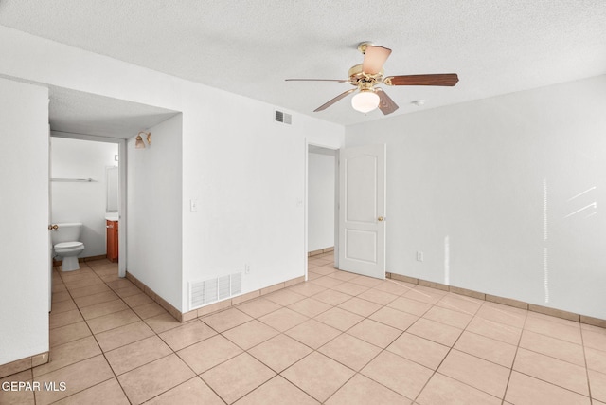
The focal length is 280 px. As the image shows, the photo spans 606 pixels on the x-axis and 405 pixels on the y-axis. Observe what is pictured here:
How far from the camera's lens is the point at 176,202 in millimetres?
3008

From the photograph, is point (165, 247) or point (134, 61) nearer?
point (134, 61)

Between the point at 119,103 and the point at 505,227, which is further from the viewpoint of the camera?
the point at 505,227

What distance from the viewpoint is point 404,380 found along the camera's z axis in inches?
79.4

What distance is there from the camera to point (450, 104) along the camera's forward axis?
377 cm

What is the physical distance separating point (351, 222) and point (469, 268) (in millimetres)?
1782

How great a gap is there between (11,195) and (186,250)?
54.7 inches

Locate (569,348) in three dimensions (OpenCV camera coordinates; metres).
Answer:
(2.31, 1.26, 2.45)

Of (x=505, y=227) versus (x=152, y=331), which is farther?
(x=505, y=227)

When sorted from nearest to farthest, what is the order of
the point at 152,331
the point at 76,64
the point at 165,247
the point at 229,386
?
the point at 229,386
the point at 76,64
the point at 152,331
the point at 165,247

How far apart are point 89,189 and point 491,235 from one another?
6.75m

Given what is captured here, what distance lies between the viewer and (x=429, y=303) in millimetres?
3449

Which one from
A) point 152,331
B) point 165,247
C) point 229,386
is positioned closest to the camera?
point 229,386

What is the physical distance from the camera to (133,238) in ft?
13.5

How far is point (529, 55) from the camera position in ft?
7.88

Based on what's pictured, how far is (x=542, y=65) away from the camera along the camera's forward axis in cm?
260

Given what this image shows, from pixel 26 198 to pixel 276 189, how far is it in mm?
2429

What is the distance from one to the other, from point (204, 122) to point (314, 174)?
3.19m

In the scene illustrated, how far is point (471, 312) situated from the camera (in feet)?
10.5

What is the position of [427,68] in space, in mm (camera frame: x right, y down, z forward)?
(1169, -1253, 2652)

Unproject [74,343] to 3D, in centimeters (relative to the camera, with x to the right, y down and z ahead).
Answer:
(-200, 123, 247)

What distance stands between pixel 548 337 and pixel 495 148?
2.07 metres

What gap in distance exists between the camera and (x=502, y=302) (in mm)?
3420
